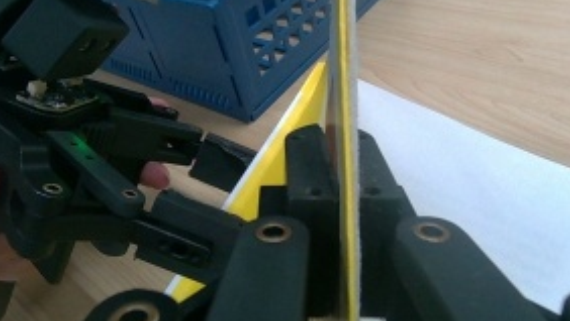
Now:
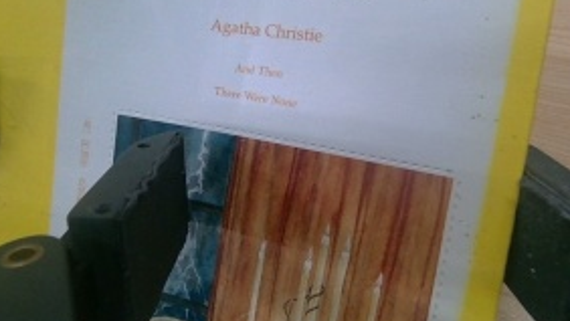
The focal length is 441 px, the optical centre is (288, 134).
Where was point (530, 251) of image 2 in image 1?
on the gripper
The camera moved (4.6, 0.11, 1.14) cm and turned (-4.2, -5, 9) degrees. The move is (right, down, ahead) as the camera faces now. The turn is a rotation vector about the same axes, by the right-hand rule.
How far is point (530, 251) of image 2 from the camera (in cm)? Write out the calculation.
Match in image 1: it moves with the camera, so can't triangulate
Depth by eye ≈ 7.2 cm
